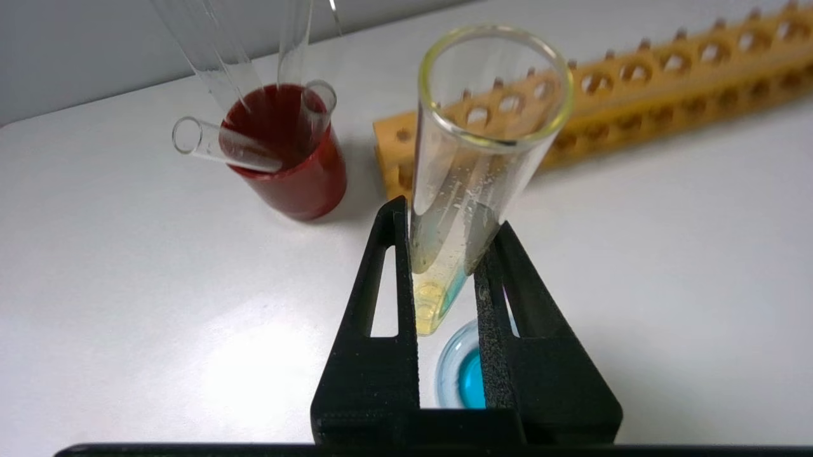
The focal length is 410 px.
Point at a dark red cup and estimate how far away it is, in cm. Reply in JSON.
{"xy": [300, 191], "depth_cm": 30.6}
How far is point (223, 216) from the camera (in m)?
0.371
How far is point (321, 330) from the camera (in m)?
0.327
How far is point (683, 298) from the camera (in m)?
0.312
